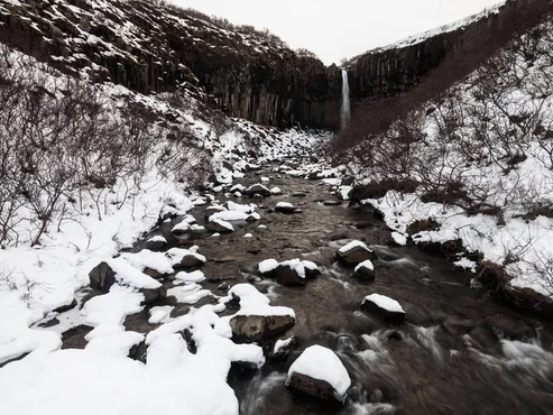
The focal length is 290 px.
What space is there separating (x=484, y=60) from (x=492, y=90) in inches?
169

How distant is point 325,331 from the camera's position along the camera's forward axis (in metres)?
4.97

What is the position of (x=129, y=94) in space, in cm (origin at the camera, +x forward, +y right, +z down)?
(1783, -896, -687)

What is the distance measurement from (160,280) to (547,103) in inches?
534

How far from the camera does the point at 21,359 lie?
3.33 meters

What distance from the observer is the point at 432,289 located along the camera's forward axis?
248 inches

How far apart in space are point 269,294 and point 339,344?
1759 mm

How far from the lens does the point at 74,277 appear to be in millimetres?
5455

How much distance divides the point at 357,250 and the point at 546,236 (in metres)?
3.73

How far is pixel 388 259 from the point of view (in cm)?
766

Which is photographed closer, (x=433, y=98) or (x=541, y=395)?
(x=541, y=395)

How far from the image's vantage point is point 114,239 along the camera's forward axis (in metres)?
7.42

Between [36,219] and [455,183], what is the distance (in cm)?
1090

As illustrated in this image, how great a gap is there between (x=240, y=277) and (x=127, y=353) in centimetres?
297

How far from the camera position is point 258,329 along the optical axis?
438 centimetres

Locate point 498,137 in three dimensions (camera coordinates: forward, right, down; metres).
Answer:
(9.69, 7.25, -2.29)

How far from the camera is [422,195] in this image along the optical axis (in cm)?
969

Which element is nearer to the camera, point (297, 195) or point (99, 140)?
point (99, 140)

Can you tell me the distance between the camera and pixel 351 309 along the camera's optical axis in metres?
5.60

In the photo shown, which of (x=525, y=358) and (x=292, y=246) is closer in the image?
(x=525, y=358)

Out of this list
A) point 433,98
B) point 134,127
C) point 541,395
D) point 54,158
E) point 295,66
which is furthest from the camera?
point 295,66

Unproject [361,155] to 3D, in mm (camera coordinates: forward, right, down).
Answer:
(15223, 4399, -2689)

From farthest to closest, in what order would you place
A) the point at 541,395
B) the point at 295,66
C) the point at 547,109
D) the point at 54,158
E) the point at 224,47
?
the point at 295,66 > the point at 224,47 > the point at 547,109 > the point at 54,158 > the point at 541,395
